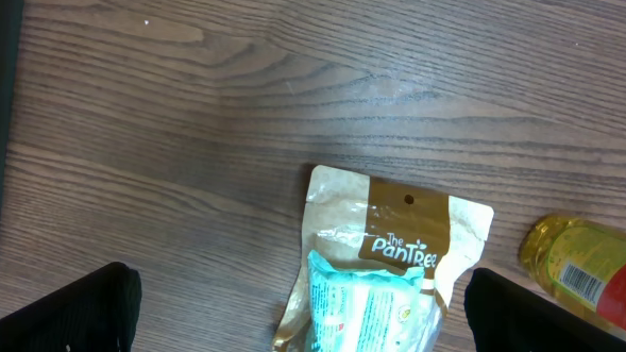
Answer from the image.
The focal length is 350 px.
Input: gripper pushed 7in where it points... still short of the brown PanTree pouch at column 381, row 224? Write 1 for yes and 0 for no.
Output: 0
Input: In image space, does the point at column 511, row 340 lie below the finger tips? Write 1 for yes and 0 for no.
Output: 1.
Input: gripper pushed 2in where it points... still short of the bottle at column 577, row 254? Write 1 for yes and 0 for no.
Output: 1
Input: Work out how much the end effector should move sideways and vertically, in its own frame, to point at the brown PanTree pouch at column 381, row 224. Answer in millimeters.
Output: 58mm right and 75mm down.
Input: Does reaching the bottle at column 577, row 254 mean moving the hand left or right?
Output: Right.
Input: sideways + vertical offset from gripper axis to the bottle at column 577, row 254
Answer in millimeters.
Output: 190mm right and 87mm down.
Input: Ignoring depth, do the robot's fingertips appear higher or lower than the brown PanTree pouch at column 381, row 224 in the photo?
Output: Lower.
